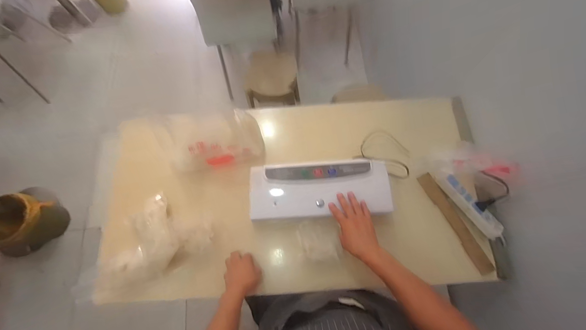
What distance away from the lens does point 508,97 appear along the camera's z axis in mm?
740

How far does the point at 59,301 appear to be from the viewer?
4.382ft

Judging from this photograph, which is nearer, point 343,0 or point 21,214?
point 21,214

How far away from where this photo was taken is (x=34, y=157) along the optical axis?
1.753 metres

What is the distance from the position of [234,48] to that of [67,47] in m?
1.421

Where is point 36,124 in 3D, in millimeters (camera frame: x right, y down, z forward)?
(-1789, -279, 1752)

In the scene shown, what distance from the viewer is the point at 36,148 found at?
1765 millimetres

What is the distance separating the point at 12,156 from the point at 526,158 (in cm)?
269.1

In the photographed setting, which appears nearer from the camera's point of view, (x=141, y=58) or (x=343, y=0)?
(x=343, y=0)

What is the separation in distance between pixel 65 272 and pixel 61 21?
180.6 centimetres

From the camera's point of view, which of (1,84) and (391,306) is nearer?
(391,306)

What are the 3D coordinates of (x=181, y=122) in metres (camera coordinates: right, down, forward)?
(-0.304, -0.117, 0.689)

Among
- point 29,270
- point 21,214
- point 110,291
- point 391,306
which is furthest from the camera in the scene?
point 29,270

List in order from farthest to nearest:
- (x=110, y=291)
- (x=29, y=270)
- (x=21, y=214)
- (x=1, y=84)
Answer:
1. (x=1, y=84)
2. (x=29, y=270)
3. (x=21, y=214)
4. (x=110, y=291)

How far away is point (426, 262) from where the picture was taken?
0.667 meters

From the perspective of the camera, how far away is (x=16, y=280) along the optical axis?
136.0cm

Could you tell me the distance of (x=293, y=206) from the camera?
67.2cm

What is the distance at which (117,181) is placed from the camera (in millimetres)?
721

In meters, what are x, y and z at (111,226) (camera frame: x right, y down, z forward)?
(-0.500, 0.168, 0.691)

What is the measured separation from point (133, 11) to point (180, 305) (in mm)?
2146

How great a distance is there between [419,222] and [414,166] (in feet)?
0.507

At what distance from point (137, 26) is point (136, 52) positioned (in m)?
0.190

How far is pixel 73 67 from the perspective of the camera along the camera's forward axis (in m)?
1.840
